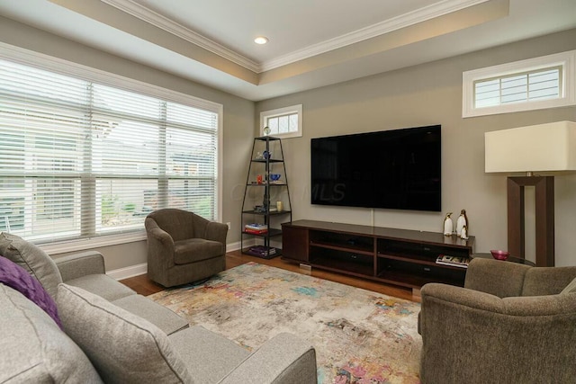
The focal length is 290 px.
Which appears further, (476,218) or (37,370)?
(476,218)

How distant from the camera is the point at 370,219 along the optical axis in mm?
3895

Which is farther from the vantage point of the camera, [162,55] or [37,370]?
[162,55]

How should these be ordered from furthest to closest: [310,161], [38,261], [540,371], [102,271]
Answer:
[310,161]
[102,271]
[38,261]
[540,371]

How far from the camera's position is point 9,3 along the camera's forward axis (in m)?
2.35

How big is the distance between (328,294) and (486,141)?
2.06 meters

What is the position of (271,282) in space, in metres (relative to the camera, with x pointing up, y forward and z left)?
(-1.05, 3.31, 0.19)

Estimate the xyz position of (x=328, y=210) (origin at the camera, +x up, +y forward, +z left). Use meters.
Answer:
(-0.28, 4.29, -0.61)

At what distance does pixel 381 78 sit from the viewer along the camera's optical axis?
3.78 m

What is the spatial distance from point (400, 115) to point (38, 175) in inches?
159

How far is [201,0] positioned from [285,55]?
1.39 m

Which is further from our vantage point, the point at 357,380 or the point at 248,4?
the point at 248,4

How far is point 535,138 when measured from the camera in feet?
7.26

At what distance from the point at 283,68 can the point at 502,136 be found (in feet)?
8.93

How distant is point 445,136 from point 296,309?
258 centimetres

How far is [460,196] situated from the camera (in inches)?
128

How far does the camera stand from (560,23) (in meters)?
2.61

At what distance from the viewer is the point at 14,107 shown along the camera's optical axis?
2643 millimetres

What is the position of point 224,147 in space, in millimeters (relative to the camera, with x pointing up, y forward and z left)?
(714, 4633, 1028)

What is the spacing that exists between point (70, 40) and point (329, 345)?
380cm

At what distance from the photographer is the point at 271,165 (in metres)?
5.00

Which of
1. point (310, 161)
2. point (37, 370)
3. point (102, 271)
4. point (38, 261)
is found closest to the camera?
point (37, 370)

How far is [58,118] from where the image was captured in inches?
114
